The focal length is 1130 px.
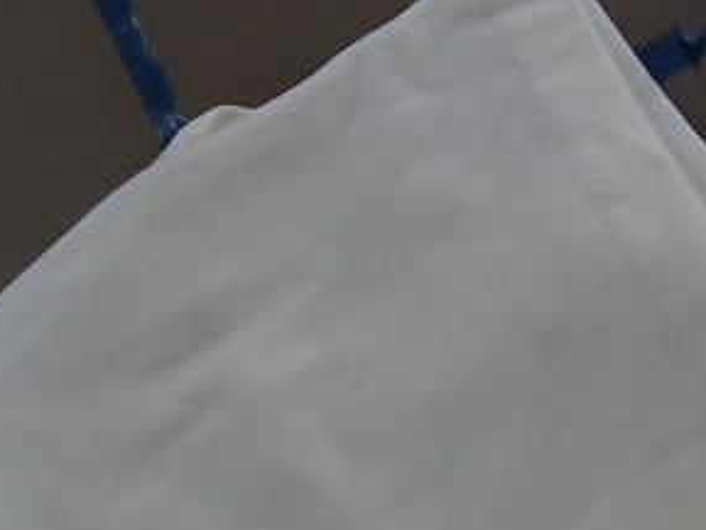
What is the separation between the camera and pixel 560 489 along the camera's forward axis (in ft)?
0.823

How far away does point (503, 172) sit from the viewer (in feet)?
0.843

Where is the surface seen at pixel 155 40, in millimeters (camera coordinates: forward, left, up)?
(321, 53, 61)

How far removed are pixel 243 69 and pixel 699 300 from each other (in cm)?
13.7

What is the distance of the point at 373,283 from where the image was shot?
27.1cm

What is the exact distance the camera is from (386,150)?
26.9 cm

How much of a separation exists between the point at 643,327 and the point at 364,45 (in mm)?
96

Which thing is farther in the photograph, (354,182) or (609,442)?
(354,182)

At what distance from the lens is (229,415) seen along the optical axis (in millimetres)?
282

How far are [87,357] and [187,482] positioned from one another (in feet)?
0.148

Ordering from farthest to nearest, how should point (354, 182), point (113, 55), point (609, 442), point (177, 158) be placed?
point (113, 55) > point (177, 158) > point (354, 182) > point (609, 442)

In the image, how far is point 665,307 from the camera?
24.0 centimetres

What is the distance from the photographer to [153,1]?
1.061 ft

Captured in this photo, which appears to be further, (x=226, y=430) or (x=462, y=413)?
(x=226, y=430)

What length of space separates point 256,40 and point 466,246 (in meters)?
0.087

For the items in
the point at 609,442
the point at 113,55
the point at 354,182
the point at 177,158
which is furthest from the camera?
the point at 113,55

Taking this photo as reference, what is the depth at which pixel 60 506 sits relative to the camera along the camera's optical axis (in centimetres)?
30.3

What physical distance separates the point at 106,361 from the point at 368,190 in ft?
0.281

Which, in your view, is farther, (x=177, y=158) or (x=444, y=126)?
(x=177, y=158)

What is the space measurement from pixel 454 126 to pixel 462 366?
5.5cm

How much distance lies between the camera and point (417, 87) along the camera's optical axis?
0.878ft

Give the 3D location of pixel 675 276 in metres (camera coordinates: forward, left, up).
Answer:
(0.239, -0.069, -0.002)

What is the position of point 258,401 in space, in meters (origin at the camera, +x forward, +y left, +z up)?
(0.278, 0.023, -0.033)
